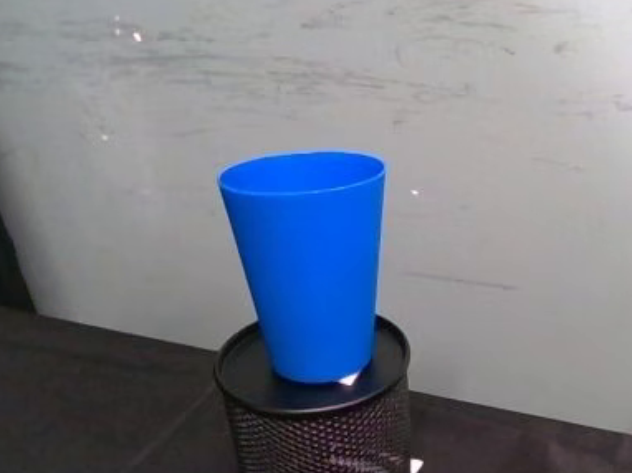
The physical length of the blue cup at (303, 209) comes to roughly 0.10 m.
